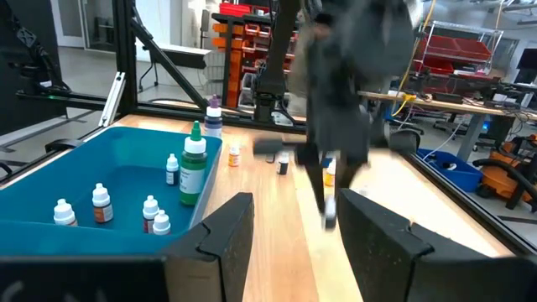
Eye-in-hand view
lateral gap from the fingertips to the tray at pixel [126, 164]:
Left by 10 inches.
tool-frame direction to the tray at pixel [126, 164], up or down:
Down.
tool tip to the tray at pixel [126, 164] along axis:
13 inches.
